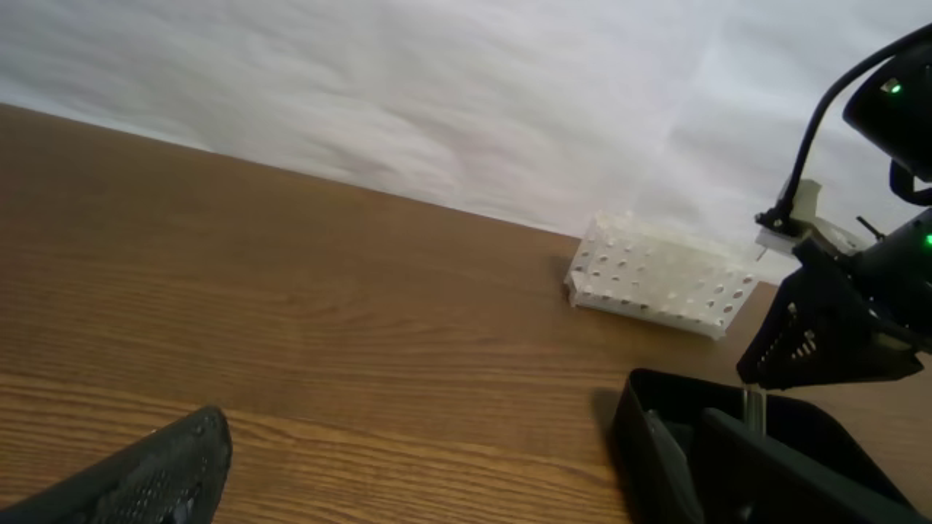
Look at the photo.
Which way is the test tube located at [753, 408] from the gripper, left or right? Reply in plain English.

The test tube located at [753, 408] lies to the gripper's right.

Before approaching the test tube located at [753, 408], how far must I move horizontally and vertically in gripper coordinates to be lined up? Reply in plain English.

In the gripper's own frame, pointing the fingers straight at the test tube located at [753, 408] calls for a shift of 20.9 cm to the right and 17.8 cm down.

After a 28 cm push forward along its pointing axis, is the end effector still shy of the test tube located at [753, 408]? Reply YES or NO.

NO

